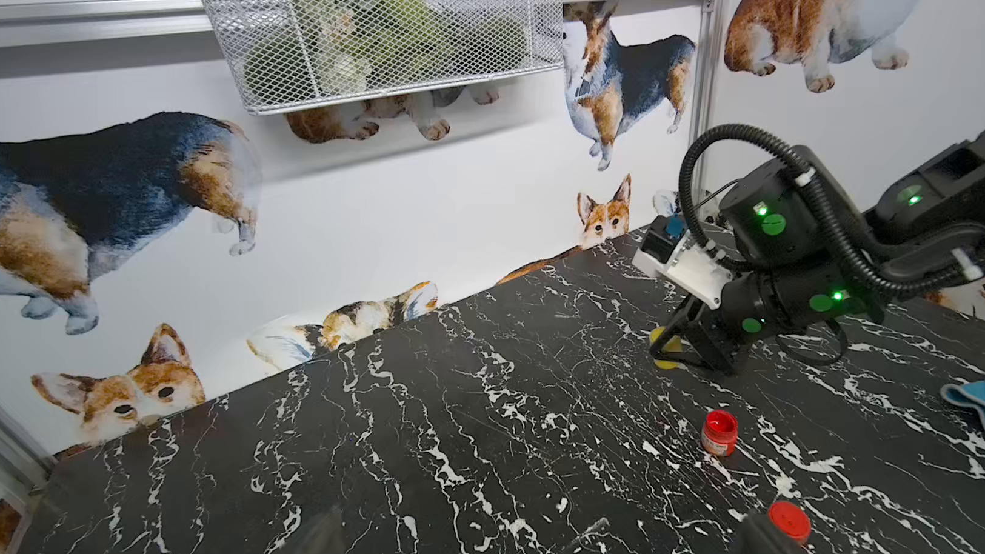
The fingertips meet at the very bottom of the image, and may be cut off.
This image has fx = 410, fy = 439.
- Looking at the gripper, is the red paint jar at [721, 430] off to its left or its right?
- I'm going with right.
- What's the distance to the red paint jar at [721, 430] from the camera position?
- Roughly 16.8 in.
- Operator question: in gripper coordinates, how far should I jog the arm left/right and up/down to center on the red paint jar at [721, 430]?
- You'd move 7.4 in to the right and 8.4 in down.
